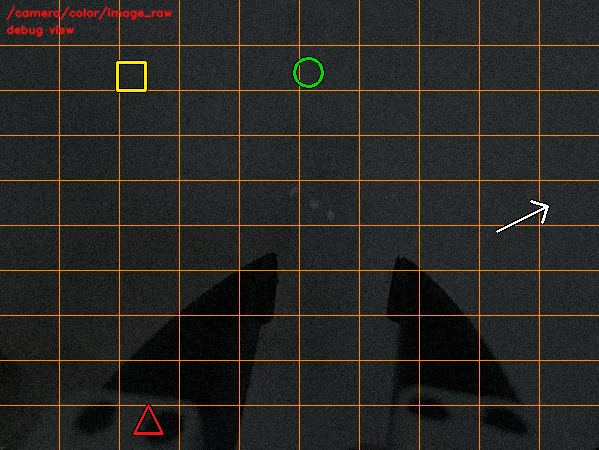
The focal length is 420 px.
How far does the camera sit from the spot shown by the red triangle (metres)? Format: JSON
{"answer_m": 0.072}
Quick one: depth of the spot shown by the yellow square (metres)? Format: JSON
{"answer_m": 0.178}
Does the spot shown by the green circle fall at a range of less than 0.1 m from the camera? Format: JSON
{"answer": false}
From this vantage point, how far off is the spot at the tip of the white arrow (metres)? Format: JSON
{"answer_m": 0.195}
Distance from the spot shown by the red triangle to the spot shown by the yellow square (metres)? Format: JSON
{"answer_m": 0.150}
